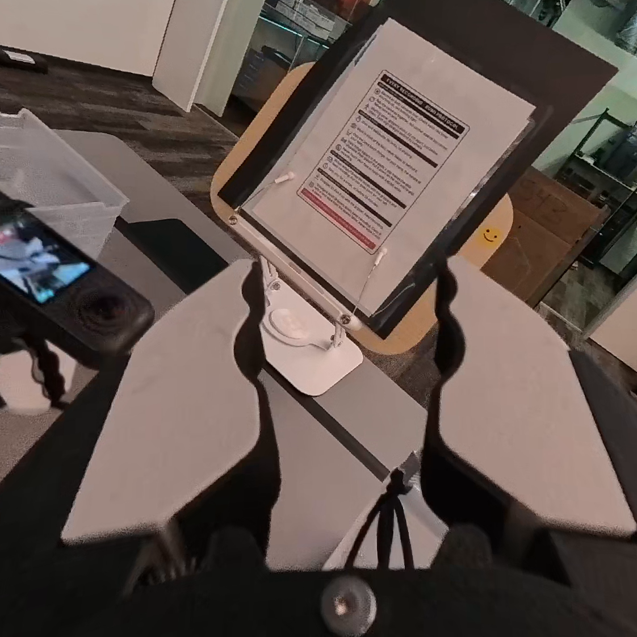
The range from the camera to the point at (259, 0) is 3172 millimeters.
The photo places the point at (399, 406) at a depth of 677 millimeters.
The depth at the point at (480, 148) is 472 millimeters.
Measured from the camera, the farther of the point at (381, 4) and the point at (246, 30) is the point at (246, 30).
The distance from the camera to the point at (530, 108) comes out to 447 millimeters.
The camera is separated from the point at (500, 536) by 66 millimeters.
